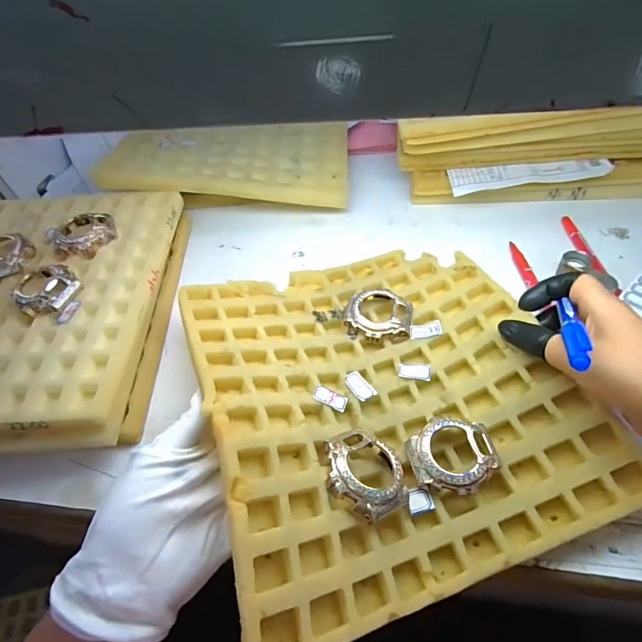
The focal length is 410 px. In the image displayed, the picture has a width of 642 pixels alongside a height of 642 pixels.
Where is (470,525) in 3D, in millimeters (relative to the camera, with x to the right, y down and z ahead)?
(89, 122, 247)

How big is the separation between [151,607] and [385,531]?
13.3cm

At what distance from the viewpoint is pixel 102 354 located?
31.4cm

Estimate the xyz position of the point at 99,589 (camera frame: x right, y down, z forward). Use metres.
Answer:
(-0.110, 0.133, 0.204)

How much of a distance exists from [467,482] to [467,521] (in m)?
0.024

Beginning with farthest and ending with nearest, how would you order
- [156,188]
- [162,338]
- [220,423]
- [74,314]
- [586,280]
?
[156,188], [162,338], [74,314], [586,280], [220,423]

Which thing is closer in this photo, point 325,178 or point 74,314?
point 74,314

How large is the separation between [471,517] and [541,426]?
0.077 m

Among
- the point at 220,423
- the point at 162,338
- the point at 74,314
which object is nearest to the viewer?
the point at 220,423

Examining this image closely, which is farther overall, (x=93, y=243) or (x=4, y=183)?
(x=4, y=183)

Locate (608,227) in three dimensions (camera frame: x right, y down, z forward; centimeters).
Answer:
(28.6, -9.3, 41.0)

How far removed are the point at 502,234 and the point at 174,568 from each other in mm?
392

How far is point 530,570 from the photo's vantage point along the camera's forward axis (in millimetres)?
247

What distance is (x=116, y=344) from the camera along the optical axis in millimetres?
310

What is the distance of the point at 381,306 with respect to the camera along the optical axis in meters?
0.356

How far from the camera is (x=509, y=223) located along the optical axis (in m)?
0.424

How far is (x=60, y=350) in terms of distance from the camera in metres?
0.312

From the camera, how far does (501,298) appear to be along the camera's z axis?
324 mm

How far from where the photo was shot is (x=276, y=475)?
0.759 ft

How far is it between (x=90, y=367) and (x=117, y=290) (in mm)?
76

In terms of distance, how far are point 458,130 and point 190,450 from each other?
336 millimetres

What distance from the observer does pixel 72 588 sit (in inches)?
8.07

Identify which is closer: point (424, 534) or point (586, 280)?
point (424, 534)
